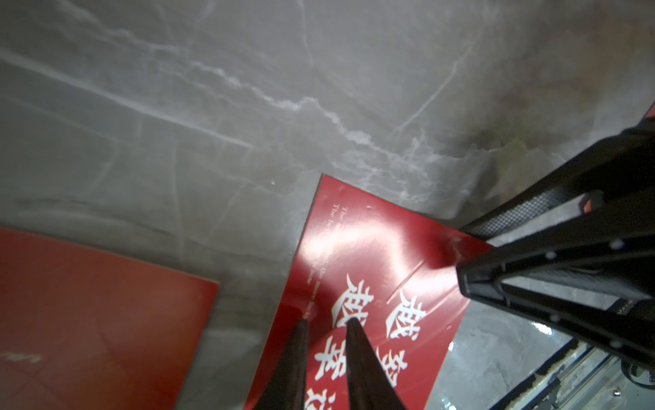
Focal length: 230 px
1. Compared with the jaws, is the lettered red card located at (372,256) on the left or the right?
right
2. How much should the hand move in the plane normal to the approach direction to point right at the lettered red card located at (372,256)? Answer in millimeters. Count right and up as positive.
21, 21
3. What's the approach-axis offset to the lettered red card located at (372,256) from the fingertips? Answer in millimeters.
20
